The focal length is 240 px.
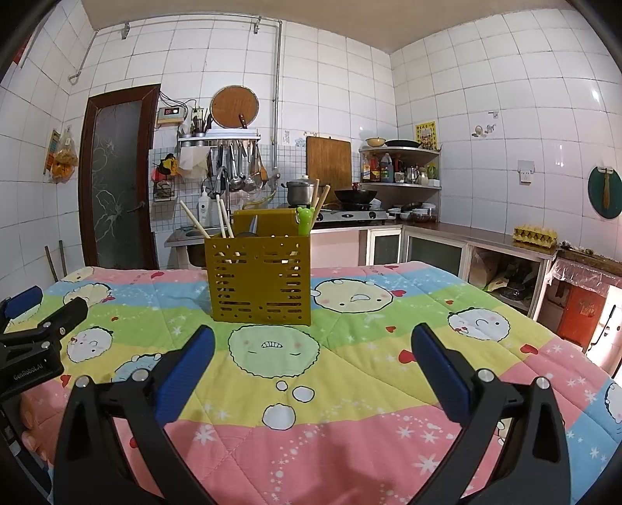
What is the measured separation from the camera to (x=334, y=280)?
1.629 feet

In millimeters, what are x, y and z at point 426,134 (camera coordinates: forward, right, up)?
(1884, 1094, 1152)

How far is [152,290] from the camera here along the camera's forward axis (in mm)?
424

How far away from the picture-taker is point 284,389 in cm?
21.2

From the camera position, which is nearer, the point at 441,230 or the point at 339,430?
the point at 339,430

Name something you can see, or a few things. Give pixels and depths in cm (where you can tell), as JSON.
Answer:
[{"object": "egg carton", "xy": [534, 235]}, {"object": "colourful cartoon quilt", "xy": [350, 368], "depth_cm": 23.9}]

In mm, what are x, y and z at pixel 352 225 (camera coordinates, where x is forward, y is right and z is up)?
(1490, 253, 189)

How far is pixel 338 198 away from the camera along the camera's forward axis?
1744mm

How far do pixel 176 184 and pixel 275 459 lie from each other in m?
1.733

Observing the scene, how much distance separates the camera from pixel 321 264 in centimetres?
148.3

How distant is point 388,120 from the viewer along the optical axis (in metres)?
2.122

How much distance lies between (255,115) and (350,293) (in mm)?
1670

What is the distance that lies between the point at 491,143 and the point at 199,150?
2152 millimetres

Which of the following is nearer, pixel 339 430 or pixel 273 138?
pixel 339 430

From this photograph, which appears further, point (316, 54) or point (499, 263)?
point (316, 54)

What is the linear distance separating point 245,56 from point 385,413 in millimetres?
2223

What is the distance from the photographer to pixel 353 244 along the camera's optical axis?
1.561 meters

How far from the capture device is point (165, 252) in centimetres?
150.7
